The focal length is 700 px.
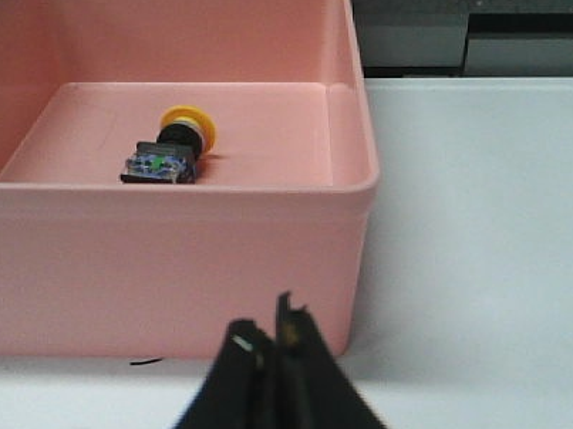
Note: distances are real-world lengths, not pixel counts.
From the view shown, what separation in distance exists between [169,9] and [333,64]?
0.461 ft

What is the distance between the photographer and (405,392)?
0.319 m

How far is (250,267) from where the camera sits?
288 millimetres

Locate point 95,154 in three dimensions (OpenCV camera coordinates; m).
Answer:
(-0.132, -0.042, 0.480)

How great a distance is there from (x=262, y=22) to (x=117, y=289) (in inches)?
12.25

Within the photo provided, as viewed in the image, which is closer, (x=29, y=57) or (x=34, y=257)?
(x=34, y=257)

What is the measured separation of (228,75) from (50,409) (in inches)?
13.19

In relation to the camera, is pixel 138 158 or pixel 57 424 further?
pixel 138 158

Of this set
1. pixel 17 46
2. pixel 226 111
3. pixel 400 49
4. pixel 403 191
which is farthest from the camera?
pixel 400 49

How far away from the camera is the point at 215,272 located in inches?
11.42

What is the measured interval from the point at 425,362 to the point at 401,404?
2.8 centimetres

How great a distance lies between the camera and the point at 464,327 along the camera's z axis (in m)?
0.352

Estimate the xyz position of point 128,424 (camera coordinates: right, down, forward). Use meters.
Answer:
(-0.067, 0.089, 0.302)

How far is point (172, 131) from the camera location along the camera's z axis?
44.1 centimetres

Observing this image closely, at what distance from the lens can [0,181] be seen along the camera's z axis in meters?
0.452

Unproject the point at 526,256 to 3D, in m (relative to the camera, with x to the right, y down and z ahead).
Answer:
(0.133, 0.023, 0.397)

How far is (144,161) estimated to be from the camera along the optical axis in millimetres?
415

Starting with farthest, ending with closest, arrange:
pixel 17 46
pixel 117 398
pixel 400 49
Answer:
1. pixel 400 49
2. pixel 17 46
3. pixel 117 398

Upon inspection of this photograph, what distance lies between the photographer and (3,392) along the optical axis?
1.035 feet

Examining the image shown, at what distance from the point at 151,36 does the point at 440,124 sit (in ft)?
0.776

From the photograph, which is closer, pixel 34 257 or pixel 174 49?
pixel 34 257

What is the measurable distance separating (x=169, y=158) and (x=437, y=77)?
10.88 inches

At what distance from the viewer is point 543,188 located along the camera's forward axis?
17.84 inches
